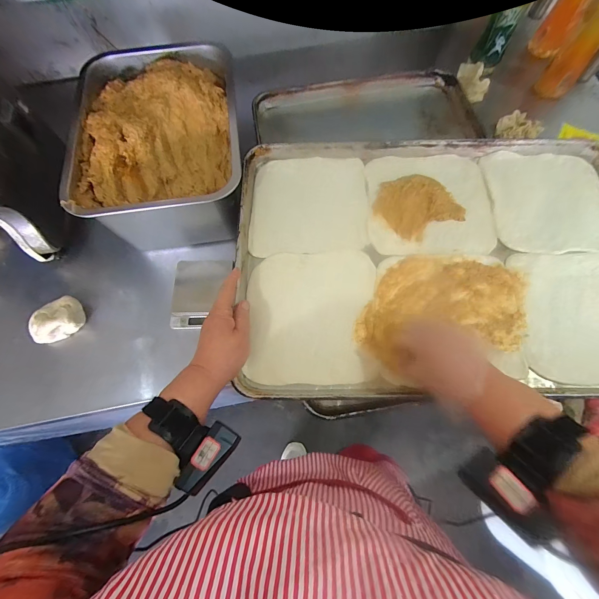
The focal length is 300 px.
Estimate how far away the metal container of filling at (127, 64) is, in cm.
55.2
